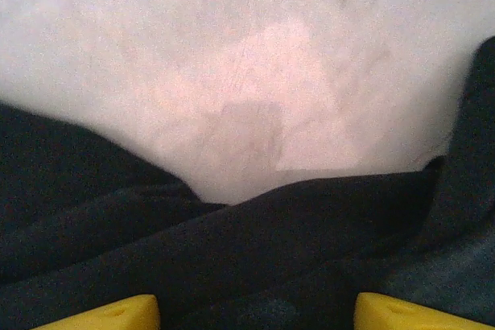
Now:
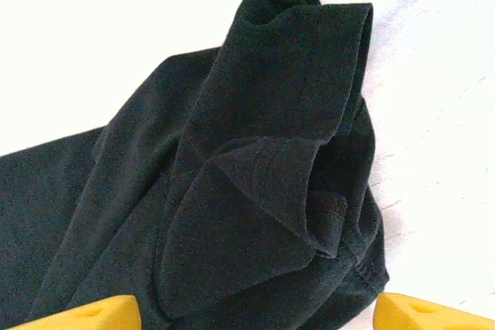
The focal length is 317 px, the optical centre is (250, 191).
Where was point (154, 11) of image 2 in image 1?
out of view
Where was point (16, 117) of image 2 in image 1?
out of view
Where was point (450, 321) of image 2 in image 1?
on the gripper
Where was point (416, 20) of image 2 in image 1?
out of view
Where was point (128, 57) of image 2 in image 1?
out of view
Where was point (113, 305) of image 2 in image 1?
on the gripper
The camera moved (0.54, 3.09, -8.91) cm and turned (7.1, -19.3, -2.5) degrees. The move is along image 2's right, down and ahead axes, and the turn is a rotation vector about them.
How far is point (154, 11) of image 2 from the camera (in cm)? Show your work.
Match in image 1: out of view, so can't triangulate
Depth by eye ≈ 22.2 cm
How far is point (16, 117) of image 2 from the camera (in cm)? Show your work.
Match in image 1: out of view, so can't triangulate
Depth by eye ≈ 26.6 cm
